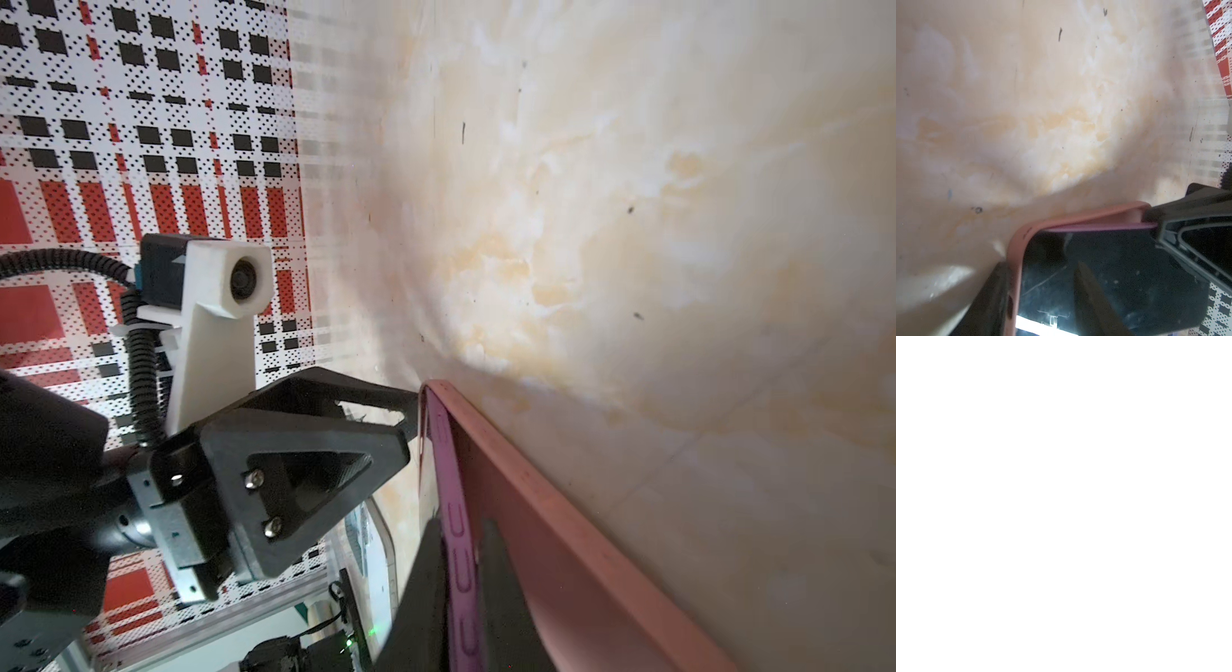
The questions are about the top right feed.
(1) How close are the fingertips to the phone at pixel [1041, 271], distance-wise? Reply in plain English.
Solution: Measured at the fingertips, my distance to the phone at pixel [1041, 271] is 0.2 in.
